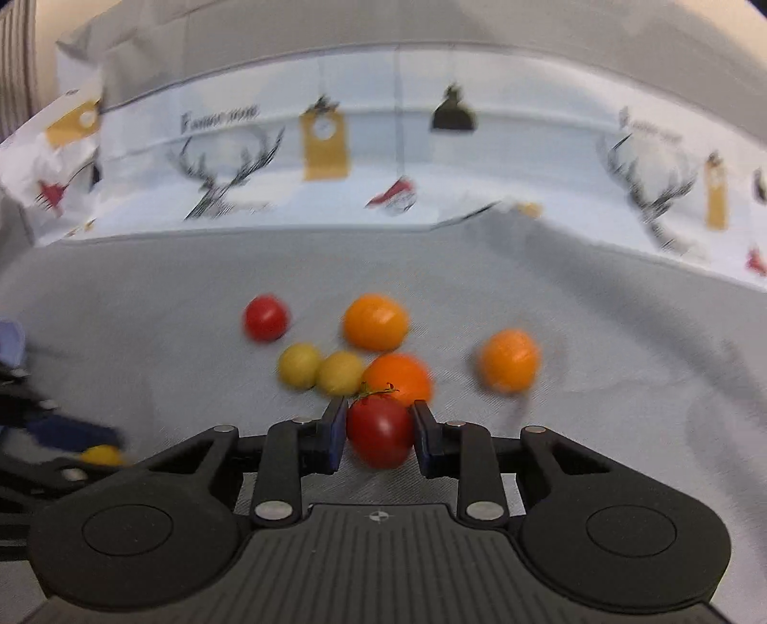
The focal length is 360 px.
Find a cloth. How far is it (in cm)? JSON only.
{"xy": [653, 373], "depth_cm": 19.1}
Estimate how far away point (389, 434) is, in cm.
12.3
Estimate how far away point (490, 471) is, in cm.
7.1
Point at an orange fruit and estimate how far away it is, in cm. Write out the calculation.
Position in the image: (377, 321)
Edge pixels: (344, 315), (407, 329)
Size in the image = √((407 - 344)² + (329 - 315)²) = 65 px
Physical size ≈ 3.9 cm
Distance from the camera = focal length × physical size / size in the image = 360 × 3.9 / 65 = 21.6 cm
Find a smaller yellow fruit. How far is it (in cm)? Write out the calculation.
Position in the image: (339, 378)
Edge pixels: (320, 368), (361, 379)
Size in the image = √((361 - 320)² + (379 - 368)²) = 42 px
Physical size ≈ 2.3 cm
Distance from the camera = focal length × physical size / size in the image = 360 × 2.3 / 42 = 19.7 cm
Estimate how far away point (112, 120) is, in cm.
39.3
